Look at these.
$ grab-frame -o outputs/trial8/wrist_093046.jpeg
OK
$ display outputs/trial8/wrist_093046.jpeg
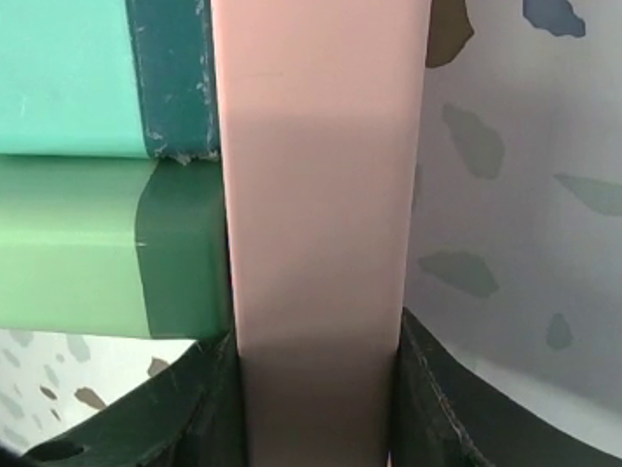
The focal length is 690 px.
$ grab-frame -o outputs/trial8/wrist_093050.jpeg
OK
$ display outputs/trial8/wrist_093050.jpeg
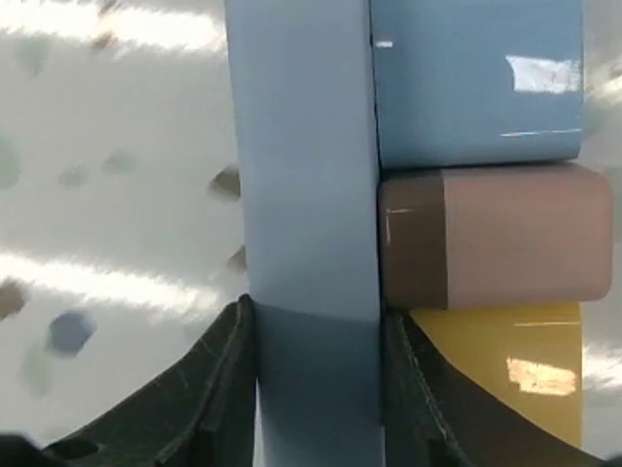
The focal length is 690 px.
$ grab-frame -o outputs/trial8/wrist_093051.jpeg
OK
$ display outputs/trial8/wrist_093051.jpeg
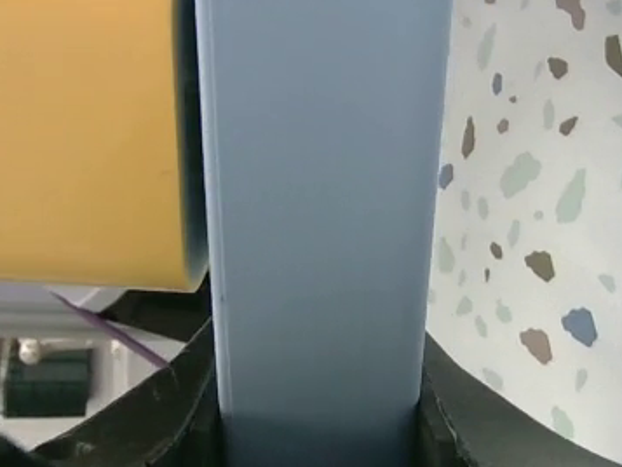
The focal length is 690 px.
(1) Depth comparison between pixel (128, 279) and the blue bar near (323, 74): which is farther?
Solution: pixel (128, 279)
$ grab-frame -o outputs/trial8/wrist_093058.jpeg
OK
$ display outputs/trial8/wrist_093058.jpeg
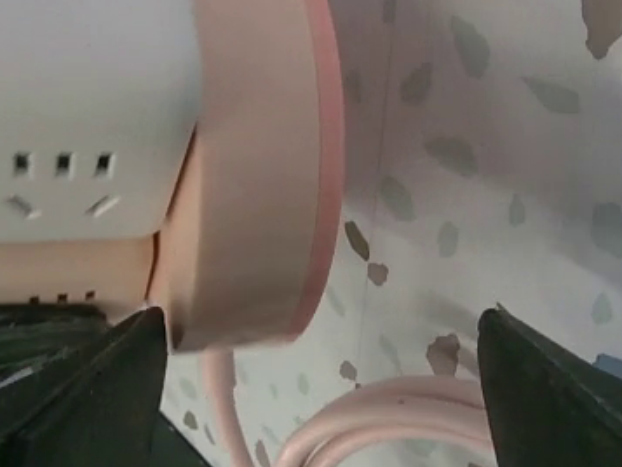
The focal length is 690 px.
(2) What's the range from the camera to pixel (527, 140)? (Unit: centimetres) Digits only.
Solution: 16.2
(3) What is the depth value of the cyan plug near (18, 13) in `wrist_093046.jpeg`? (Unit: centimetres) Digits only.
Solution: 9.7
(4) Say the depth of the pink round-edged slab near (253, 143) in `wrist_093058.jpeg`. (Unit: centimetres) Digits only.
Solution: 12.2
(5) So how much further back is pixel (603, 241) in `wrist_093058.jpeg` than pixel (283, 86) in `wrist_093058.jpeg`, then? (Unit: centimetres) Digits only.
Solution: 3.3
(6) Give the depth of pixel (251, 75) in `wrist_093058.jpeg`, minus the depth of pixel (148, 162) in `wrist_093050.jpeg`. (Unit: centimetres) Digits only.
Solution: -6.2
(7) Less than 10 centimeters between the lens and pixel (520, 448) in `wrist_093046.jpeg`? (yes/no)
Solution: Yes.
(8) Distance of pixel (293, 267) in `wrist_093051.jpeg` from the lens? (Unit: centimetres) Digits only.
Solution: 8.5
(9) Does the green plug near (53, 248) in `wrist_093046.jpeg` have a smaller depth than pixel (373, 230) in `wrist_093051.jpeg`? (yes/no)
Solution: No.
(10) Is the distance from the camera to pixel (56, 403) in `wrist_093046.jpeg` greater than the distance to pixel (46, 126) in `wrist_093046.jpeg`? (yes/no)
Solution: Yes.
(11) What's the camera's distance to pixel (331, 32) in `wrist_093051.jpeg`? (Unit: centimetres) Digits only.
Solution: 7.4
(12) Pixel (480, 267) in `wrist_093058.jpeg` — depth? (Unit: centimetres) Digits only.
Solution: 18.7
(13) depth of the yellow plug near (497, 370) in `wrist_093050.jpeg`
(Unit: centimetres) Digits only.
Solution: 14.3
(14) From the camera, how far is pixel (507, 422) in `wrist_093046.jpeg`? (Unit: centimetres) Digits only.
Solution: 8.8
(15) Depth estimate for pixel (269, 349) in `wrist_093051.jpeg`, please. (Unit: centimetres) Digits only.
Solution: 9.0
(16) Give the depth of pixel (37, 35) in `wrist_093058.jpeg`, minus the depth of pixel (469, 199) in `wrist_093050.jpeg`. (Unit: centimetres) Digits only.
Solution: -2.7
